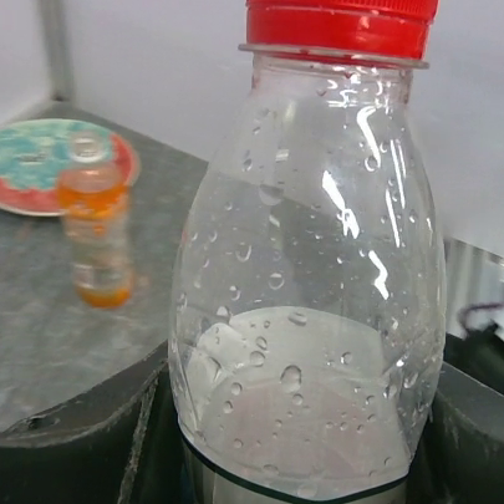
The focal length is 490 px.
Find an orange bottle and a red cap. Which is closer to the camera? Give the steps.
Orange bottle: at (90, 188), depth ~ 44.5 cm
Red cap: at (375, 13), depth ~ 6.9 cm
Compare the depths: 6.9 < 44.5
Closer to the camera: red cap
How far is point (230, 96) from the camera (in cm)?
76.5
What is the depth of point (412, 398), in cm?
8.4
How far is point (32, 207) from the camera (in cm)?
63.3
